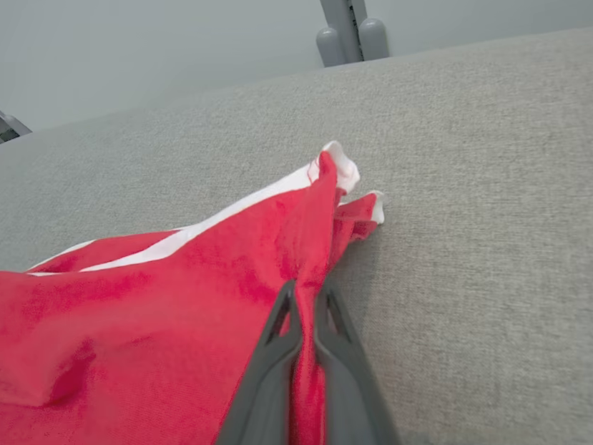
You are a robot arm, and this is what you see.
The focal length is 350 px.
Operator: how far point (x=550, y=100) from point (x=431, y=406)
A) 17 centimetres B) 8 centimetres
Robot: A) 17 centimetres
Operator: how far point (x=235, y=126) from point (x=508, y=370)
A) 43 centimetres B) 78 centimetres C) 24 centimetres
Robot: C) 24 centimetres
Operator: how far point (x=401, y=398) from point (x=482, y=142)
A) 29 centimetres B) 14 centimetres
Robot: B) 14 centimetres
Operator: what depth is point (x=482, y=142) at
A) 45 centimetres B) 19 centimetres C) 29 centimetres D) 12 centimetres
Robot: B) 19 centimetres
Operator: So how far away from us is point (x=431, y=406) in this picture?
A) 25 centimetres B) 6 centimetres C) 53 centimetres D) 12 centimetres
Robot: D) 12 centimetres
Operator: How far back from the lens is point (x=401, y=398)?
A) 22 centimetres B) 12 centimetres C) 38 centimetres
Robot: B) 12 centimetres
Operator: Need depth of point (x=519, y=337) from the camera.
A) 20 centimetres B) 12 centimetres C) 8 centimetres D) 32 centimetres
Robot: B) 12 centimetres
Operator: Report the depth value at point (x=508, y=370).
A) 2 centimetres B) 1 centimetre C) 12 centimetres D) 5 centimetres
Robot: C) 12 centimetres
